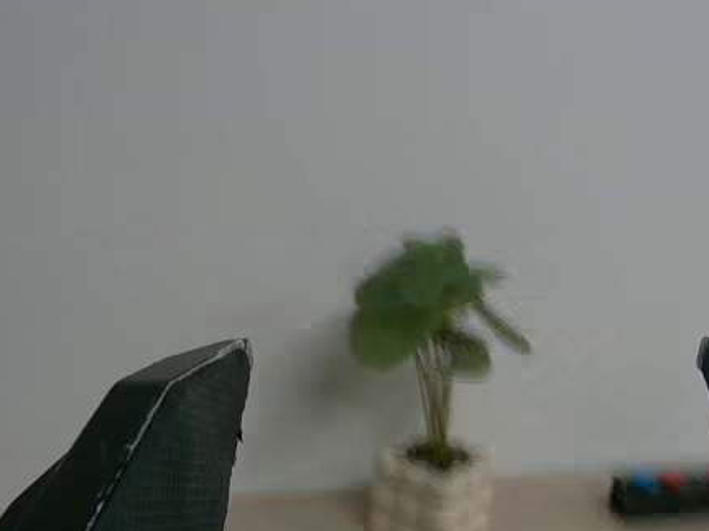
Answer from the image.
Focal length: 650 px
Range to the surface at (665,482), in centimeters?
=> 61.9 centimeters, roughly.
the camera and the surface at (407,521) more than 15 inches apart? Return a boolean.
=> true
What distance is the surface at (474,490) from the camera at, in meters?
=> Maybe 0.569 meters.
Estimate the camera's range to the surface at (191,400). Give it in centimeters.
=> Depth: 8.0 centimeters.
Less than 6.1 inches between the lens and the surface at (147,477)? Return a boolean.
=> true
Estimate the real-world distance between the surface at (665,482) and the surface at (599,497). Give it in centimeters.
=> Approximately 7.4 centimeters.
